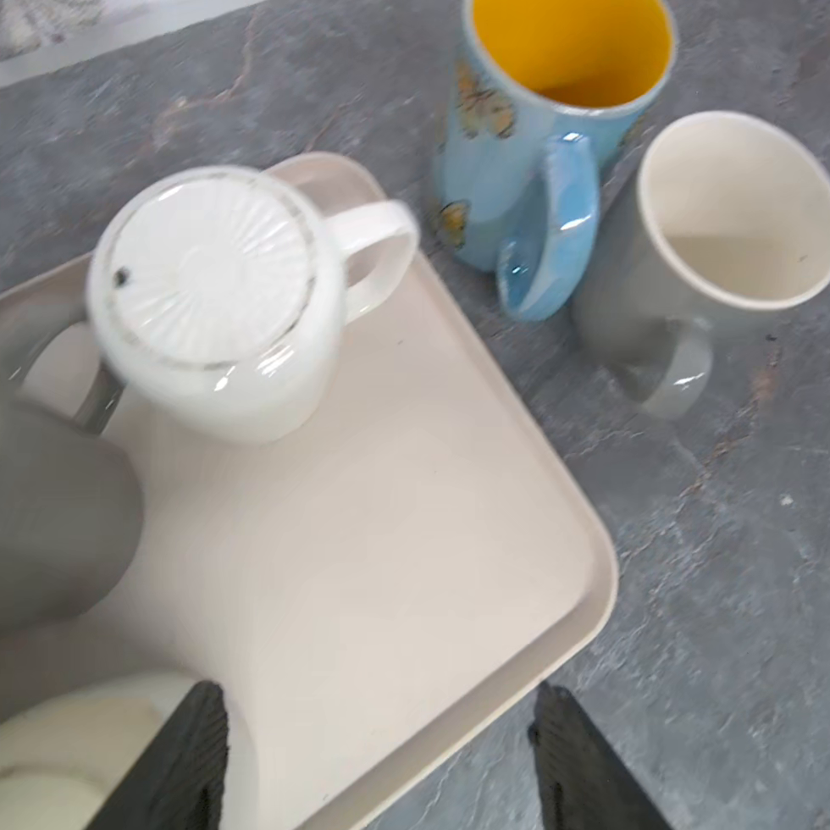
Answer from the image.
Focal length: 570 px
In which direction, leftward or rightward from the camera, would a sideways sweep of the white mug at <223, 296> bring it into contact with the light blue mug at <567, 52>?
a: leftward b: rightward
b: rightward
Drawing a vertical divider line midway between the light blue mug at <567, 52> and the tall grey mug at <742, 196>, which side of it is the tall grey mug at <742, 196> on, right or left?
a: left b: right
b: right
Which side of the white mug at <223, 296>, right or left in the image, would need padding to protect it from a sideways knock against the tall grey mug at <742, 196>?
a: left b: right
b: right
